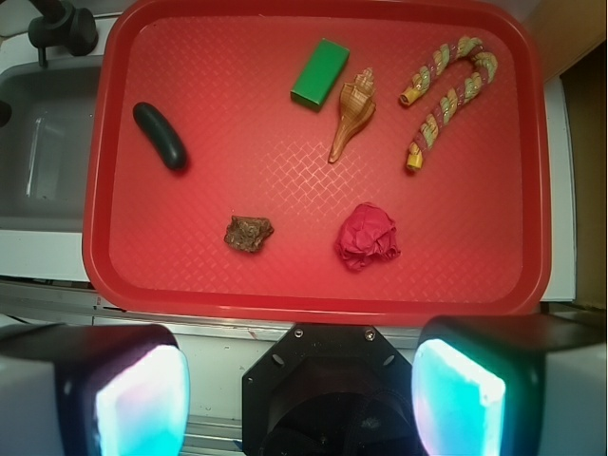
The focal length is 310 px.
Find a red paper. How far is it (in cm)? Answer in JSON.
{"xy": [367, 237], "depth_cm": 23.9}
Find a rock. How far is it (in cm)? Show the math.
Position in the image: (248, 233)
Edges: (226, 233), (270, 236)
Size in the image = √((270 - 226)² + (236 - 233)²) = 44 px
Actual size ≈ 3.7 cm
Depth = focal length × actual size / size in the image = 310 × 3.7 / 44 = 26.1 cm
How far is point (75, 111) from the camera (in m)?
0.299
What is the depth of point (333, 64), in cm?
27.8
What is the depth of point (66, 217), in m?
0.290
